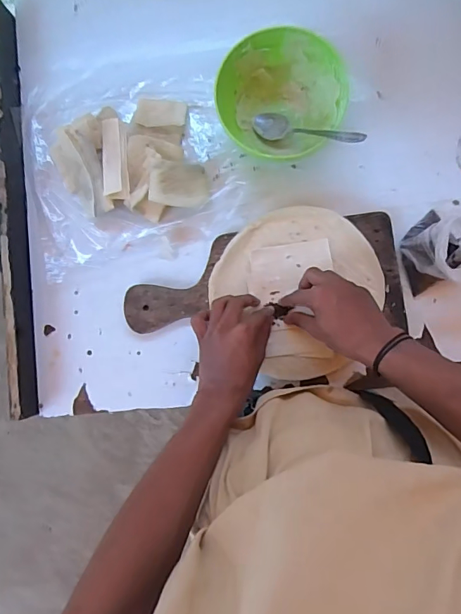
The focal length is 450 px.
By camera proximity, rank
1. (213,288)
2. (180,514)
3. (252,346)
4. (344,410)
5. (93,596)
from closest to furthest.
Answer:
(93,596)
(180,514)
(344,410)
(252,346)
(213,288)

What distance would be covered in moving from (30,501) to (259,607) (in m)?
1.369

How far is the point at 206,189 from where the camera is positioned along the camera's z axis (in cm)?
58.9

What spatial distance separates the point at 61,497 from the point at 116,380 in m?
0.971

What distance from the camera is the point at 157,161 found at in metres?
0.554

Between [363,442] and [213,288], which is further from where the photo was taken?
[213,288]

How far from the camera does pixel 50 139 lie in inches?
22.86

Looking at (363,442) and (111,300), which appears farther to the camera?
(111,300)

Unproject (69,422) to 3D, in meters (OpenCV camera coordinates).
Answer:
(-0.469, 0.336, 1.302)

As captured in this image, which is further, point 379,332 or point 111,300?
point 111,300

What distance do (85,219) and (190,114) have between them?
0.197m

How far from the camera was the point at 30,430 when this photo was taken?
1295 millimetres

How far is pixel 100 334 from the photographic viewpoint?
59.8cm

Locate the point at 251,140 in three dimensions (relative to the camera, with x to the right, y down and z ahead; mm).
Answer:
(27, -212, 569)

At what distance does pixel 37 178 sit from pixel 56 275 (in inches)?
5.21

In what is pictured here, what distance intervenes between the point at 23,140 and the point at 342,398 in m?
0.530

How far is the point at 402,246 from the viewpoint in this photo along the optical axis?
0.548 m

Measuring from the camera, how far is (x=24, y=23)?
59.5cm

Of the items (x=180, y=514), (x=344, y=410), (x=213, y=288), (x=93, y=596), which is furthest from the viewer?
(x=213, y=288)

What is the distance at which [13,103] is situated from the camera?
599 mm

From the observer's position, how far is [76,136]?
54.4 centimetres

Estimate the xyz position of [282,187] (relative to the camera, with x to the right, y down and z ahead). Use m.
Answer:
(0.068, -0.157, 0.586)

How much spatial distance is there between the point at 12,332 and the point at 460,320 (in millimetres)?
561
